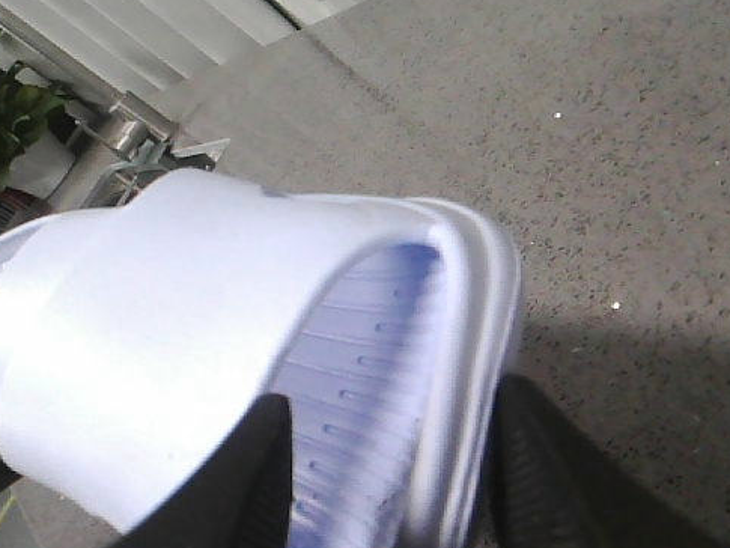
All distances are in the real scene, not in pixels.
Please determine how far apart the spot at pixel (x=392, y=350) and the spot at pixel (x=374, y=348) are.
5 millimeters
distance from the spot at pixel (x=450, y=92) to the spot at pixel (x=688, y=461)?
357 millimeters
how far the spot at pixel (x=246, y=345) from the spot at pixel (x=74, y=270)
63 millimeters
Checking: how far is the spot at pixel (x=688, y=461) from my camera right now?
262 millimeters
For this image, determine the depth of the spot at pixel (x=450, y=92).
550 millimeters
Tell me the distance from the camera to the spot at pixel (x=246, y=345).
141 millimeters
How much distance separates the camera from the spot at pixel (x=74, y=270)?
181 millimeters
